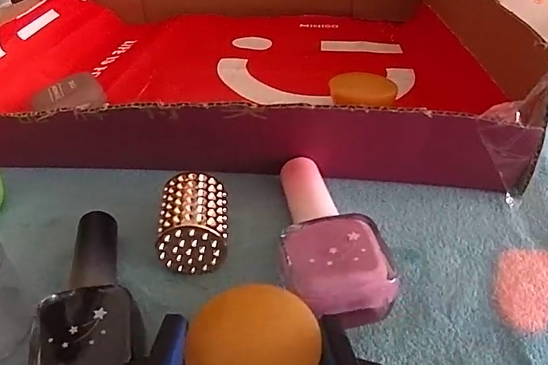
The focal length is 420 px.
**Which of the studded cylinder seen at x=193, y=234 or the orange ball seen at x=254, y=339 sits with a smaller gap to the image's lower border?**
the orange ball

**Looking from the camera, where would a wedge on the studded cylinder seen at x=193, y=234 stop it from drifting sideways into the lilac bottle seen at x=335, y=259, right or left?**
right

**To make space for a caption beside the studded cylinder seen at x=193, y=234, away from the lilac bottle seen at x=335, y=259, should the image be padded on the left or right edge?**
left

